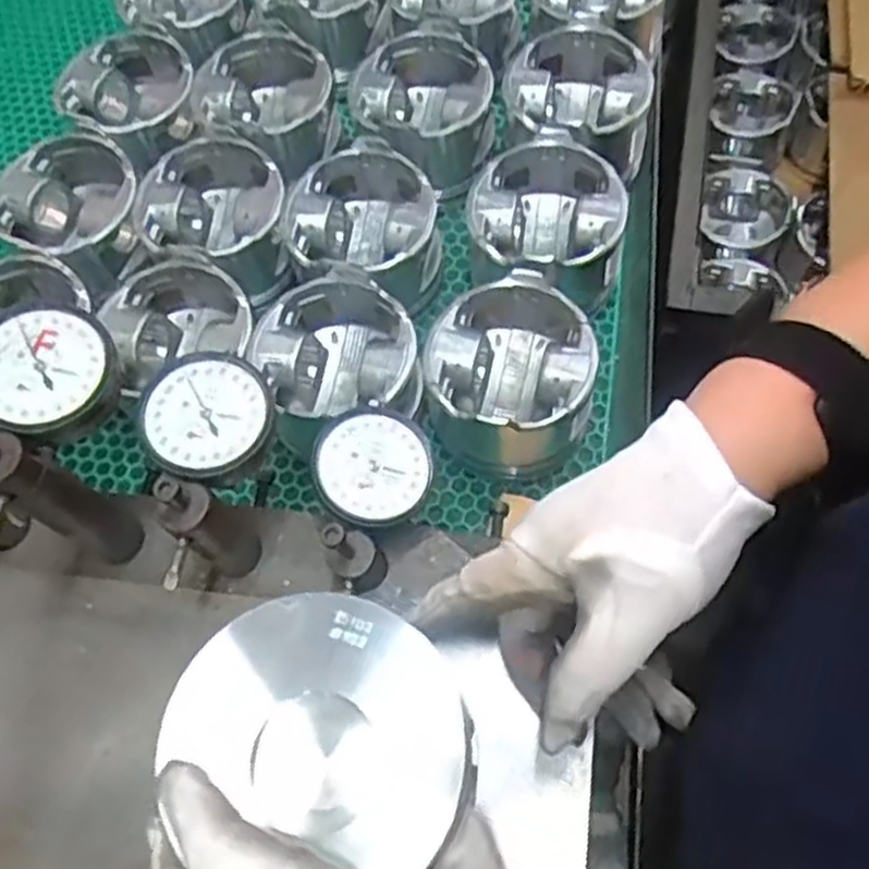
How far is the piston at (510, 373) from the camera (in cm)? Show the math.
Endpoints: (510, 273), (510, 480)
Real span ~ 12.6 cm
Apparent span = 480 - 273 = 207 px
Focal length ~ 850 px
Depth = focal length * real span / apparent span = 850 * 12.6 / 207 = 51.7 cm
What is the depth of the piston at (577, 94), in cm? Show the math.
Endpoints: (503, 77), (647, 131)
Real span ~ 11.0 cm
Apparent span = sqrt((647 - 503)**2 + (131 - 77)**2) = 154 px
Depth = focal length * real span / apparent span = 850 * 11.0 / 154 = 60.7 cm
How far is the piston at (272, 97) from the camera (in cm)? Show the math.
Endpoints: (207, 59), (334, 146)
Real span ~ 11.3 cm
Apparent span = sqrt((334 - 207)**2 + (146 - 59)**2) = 154 px
Depth = focal length * real span / apparent span = 850 * 11.3 / 154 = 62.4 cm
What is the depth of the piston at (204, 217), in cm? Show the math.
Endpoints: (254, 145), (254, 307)
Real span ~ 11.2 cm
Apparent span = 307 - 145 = 162 px
Depth = focal length * real span / apparent span = 850 * 11.2 / 162 = 58.8 cm
